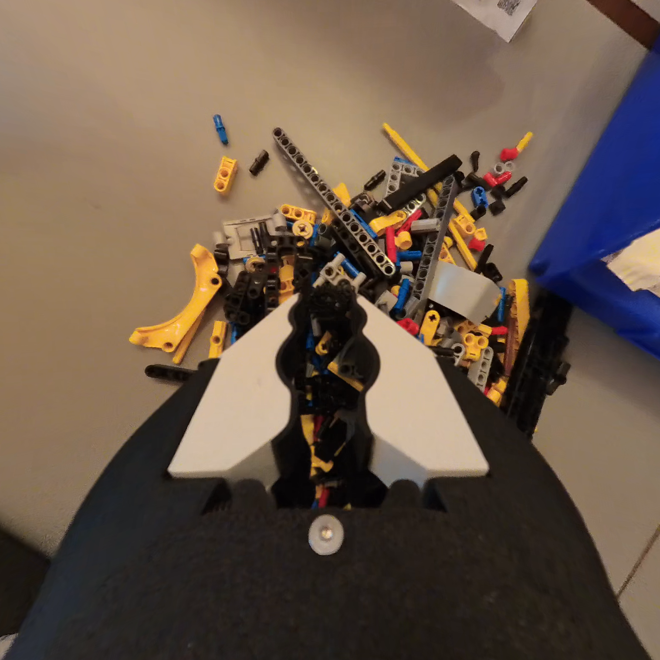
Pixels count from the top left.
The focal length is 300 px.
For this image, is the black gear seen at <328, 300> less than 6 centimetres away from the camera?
no
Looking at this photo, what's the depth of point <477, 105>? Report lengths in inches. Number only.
7.9
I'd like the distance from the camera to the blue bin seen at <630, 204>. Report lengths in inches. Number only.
5.3
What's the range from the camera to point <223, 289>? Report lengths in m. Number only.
0.189
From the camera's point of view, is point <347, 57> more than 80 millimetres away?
yes
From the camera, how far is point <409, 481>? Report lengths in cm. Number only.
6.0
